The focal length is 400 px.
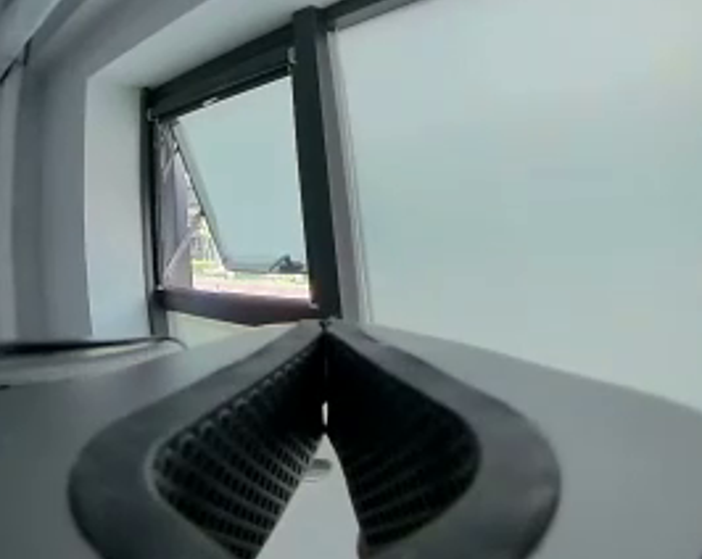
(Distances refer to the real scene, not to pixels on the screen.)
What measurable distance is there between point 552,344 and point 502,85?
0.60 metres

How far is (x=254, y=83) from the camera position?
1.13 metres

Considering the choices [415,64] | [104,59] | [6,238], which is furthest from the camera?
[6,238]

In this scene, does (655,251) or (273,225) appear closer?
(655,251)

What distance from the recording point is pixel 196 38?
1.00m

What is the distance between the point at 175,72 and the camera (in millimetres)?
1274

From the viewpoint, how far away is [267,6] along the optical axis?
0.87 metres

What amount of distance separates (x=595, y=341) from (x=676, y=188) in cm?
36.7

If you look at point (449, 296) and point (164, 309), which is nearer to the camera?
point (449, 296)

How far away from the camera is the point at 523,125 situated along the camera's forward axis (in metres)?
0.81

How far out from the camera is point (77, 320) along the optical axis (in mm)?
1481

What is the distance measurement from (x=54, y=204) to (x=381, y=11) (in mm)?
1600

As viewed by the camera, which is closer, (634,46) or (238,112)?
(634,46)

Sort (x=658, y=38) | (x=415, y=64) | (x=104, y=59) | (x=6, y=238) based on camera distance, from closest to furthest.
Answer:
(x=658, y=38)
(x=415, y=64)
(x=104, y=59)
(x=6, y=238)

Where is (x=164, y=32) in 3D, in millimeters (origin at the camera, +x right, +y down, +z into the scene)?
(-558, -688, 935)

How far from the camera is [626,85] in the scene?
683mm

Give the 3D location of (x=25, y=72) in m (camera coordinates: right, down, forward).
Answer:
(-1.668, -0.900, 1.452)

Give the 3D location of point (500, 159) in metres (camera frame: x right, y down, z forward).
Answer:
(0.347, -0.256, 0.866)

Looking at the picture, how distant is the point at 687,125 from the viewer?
0.65m

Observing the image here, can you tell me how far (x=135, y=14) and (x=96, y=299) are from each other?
1041 mm

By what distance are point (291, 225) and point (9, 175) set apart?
141.4 centimetres

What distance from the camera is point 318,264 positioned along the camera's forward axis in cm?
108.2

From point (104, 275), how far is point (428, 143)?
125.6cm
